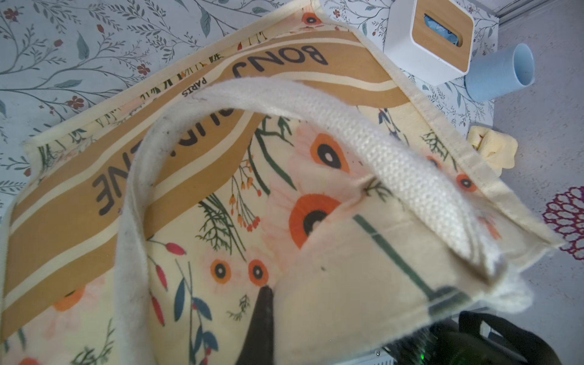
Find the distance between the spot at pixel (492,120) and the camera. (Unit: centimetres)
Answer:
Around 55.0 centimeters.
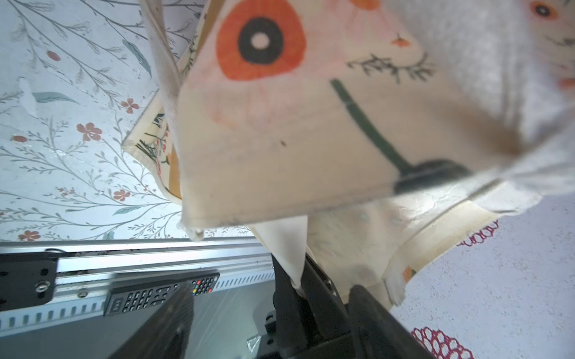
Find the distance between the spot at pixel (384,322) and the camera. (Unit: centimetres)
Answer:
Around 7.1 centimeters.
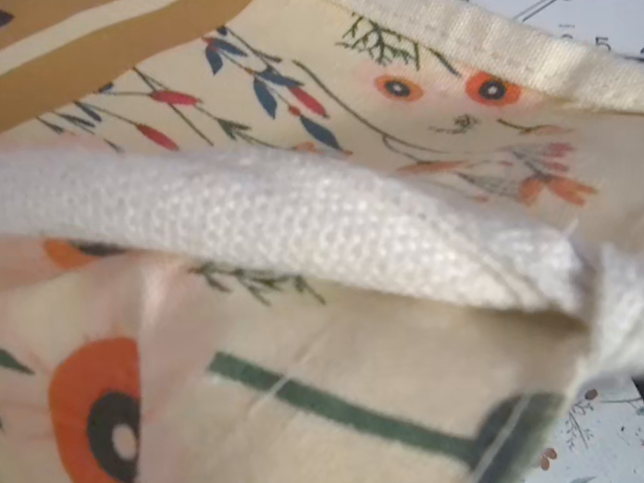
Find the distance between the spot at pixel (138,29) and the camera. (Unit: centimetres)
Answer:
Around 19.4 centimeters.
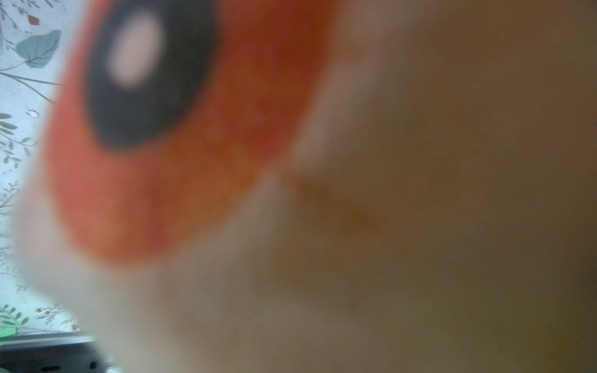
Find the distance between the spot at pixel (43,52) and the camera. (Unit: centimetres)
Answer:
Around 15.2 centimeters.
